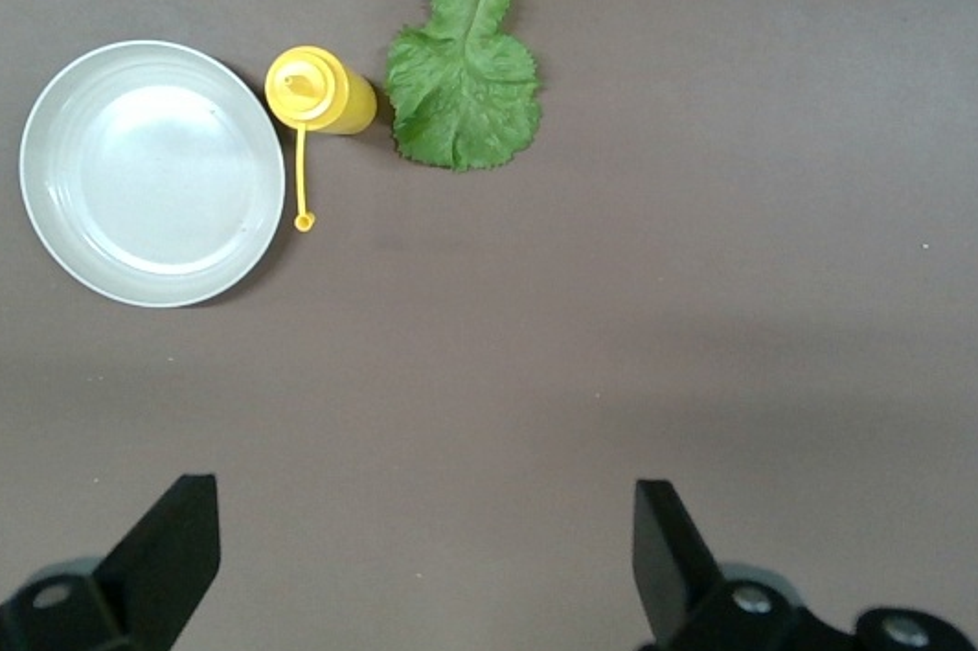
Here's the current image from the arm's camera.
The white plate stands 0.023m high.
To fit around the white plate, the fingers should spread 0.196m.
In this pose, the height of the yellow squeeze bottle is 0.156m.
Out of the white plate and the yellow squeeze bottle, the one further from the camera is the white plate.
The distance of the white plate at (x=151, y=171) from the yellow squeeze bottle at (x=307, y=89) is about 0.222m.
